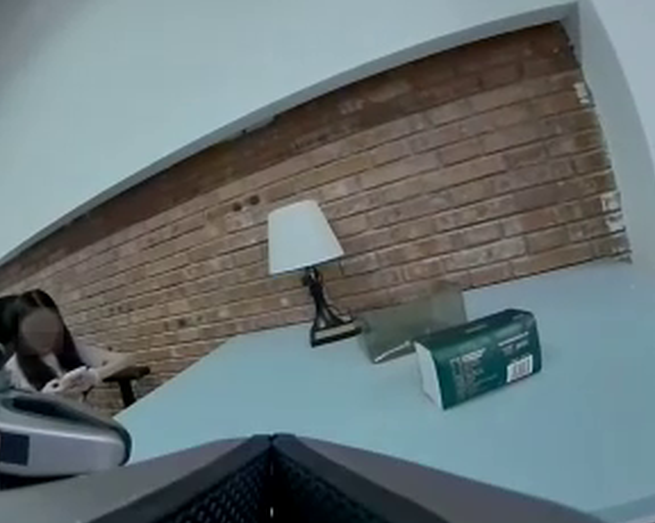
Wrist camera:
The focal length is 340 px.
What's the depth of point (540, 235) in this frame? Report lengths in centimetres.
Around 90.6 centimeters

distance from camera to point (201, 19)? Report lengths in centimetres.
Around 95.8 centimeters

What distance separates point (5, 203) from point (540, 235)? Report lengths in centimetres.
Around 237.4 centimeters

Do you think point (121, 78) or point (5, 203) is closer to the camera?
Point (121, 78)

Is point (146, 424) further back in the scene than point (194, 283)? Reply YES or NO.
NO

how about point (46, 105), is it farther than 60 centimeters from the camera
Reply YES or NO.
YES

